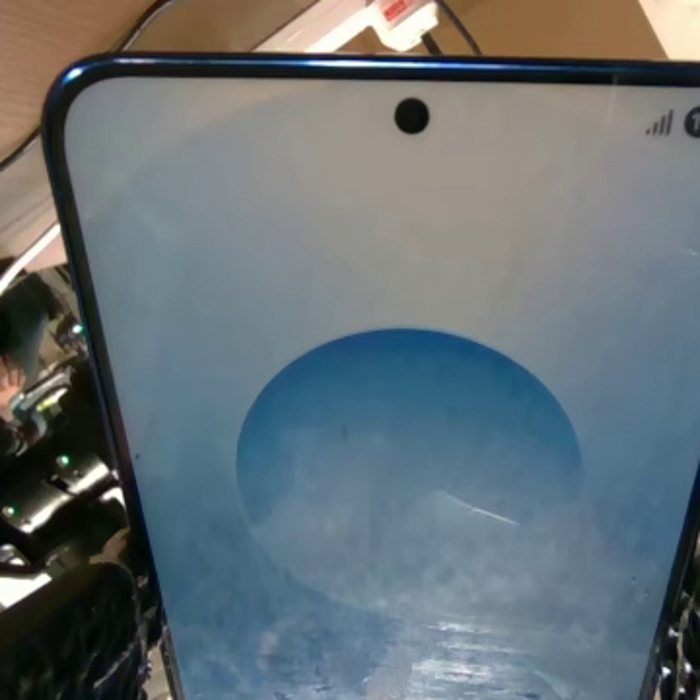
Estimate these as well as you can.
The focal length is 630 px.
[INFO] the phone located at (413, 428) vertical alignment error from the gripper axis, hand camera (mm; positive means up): 27
